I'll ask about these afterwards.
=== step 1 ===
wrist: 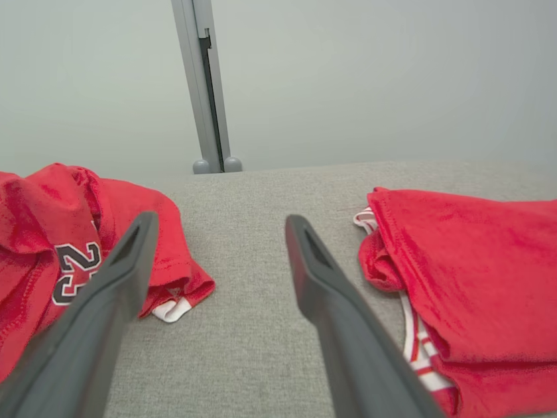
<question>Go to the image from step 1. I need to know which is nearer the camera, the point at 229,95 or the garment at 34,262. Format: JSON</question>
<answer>{"result": "garment at 34,262"}</answer>
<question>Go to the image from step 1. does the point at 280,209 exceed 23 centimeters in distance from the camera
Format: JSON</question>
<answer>{"result": true}</answer>
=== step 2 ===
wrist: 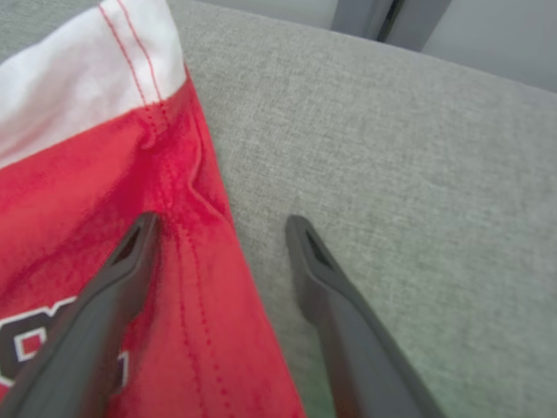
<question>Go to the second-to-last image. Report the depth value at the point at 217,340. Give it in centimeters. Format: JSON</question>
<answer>{"result_cm": 21.5}</answer>
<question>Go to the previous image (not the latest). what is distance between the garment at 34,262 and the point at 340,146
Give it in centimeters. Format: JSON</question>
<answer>{"result_cm": 61.5}</answer>
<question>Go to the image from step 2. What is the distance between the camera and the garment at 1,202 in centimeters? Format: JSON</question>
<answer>{"result_cm": 8.6}</answer>
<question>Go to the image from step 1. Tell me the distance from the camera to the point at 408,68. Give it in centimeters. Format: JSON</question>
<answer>{"result_cm": 61.5}</answer>
